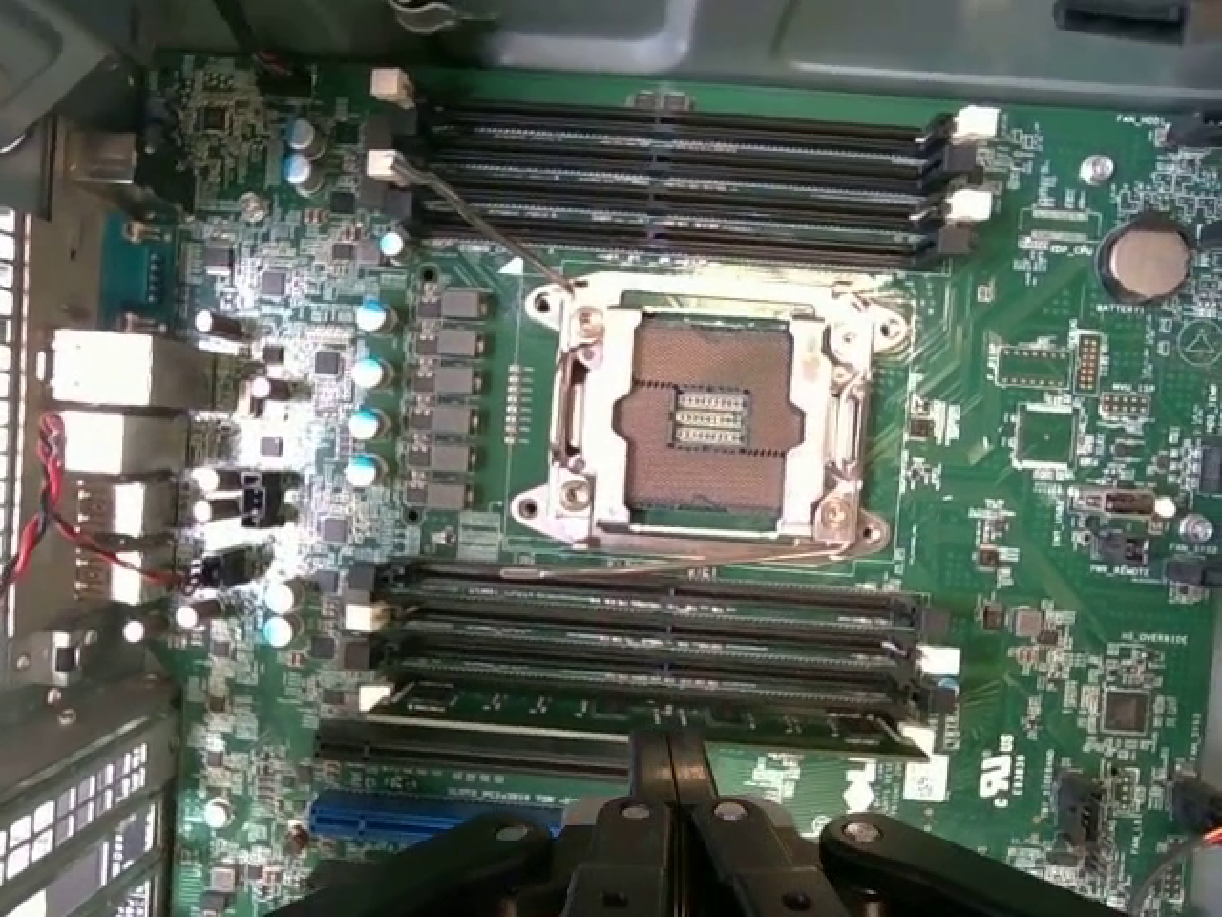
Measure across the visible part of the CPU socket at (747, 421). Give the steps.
True size ≈ 8.3 cm
Endpoints: (552, 406), (863, 430)
Size in the image = √((863 - 552)² + (430 - 406)²) = 312 px
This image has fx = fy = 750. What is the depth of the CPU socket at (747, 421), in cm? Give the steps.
Depth = focal length × true size / size in the image = 750 × 8.3 / 312 = 20.0 cm
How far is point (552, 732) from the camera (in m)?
0.180
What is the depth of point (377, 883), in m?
0.086
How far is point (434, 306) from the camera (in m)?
0.207
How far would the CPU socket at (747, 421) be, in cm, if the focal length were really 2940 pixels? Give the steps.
Depth = focal length × true size / size in the image = 2940 × 8.3 / 312 = 78.2 cm
